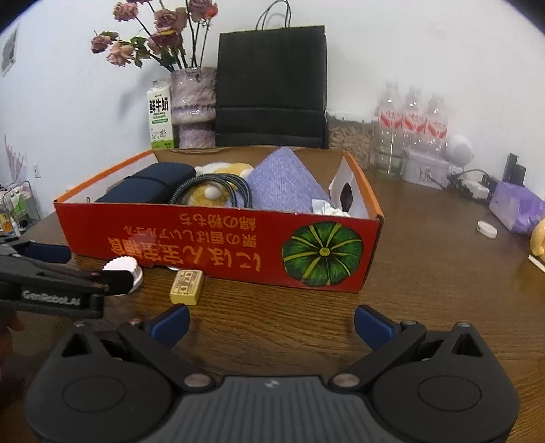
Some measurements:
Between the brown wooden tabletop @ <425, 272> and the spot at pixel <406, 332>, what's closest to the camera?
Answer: the spot at pixel <406, 332>
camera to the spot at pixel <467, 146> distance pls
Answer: approx. 45.3 cm
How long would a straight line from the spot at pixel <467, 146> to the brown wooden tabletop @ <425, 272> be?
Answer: approx. 47.8 cm
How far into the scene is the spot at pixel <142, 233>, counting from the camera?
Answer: approx. 19.9 cm
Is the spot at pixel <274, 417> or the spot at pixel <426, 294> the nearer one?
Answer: the spot at pixel <274, 417>
